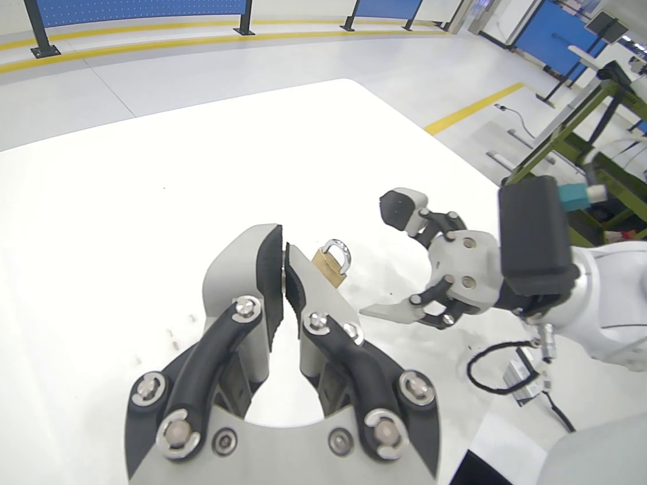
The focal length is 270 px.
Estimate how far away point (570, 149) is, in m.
1.310
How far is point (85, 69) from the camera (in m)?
1.384
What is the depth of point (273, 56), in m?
2.032
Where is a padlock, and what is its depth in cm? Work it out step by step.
Location: (333, 263)
Opposite edges: (322, 246), (346, 273)
Span in pixels = sqrt((346 - 322)^2 + (273 - 246)^2) = 36 px
Real span: about 3.9 cm
Depth = focal length * real span / span in pixels = 270 * 3.9 / 36 = 29.2 cm
